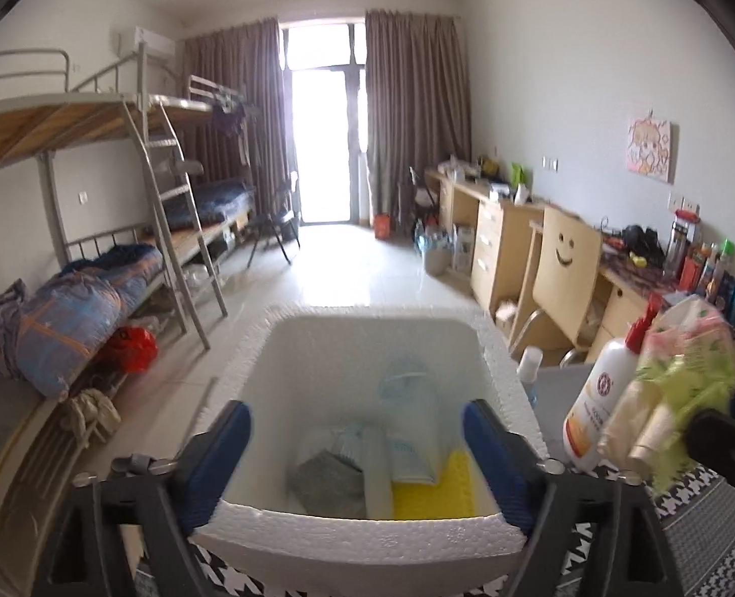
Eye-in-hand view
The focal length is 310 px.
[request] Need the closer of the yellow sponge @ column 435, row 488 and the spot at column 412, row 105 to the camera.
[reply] the yellow sponge @ column 435, row 488
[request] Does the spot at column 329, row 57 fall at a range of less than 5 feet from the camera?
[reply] no
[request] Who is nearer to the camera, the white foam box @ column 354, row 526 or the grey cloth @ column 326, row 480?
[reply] the white foam box
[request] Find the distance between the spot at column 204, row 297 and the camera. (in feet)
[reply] roughly 7.0 feet
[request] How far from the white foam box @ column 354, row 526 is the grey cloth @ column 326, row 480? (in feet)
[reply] roughly 0.4 feet
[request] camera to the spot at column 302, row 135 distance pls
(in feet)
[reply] roughly 10.4 feet
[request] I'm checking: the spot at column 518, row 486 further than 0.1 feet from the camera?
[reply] yes
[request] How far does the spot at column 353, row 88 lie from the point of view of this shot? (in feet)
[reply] roughly 9.6 feet
